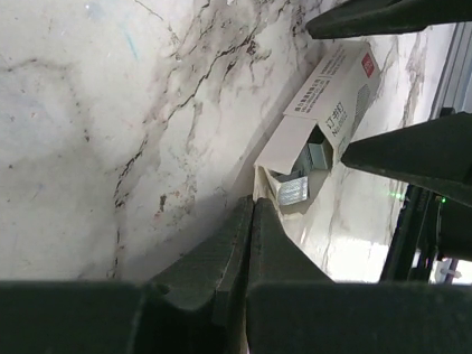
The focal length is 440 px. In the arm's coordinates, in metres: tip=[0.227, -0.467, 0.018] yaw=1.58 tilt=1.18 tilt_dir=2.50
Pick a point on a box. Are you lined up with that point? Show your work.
Box: at (308, 143)
Spot straight below the gripper: (240, 206)
Offset right in the image ~ 0.017 m
Offset up in the image ~ 0.022 m
Image right, in the arm's axes = (cos(yaw), sin(yaw)) = (cos(1.58), sin(1.58)) = (-0.009, 1.000)
Image up, in the arm's axes = (-sin(yaw), cos(yaw)) = (-1.000, -0.009)
Move = offset right * image right + offset up * image up = 0.017 * (-0.009, 1.000) + 0.022 * (-1.000, -0.009) = (-0.022, 0.017) m
Target = tip + move = (0.227, -0.467) + (-0.022, 0.017) = (0.205, -0.450) m
Distance to move = sqrt((-0.022)**2 + 0.017**2) = 0.028 m
Lined up (within 0.02 m)? 0.028 >= 0.02, so no
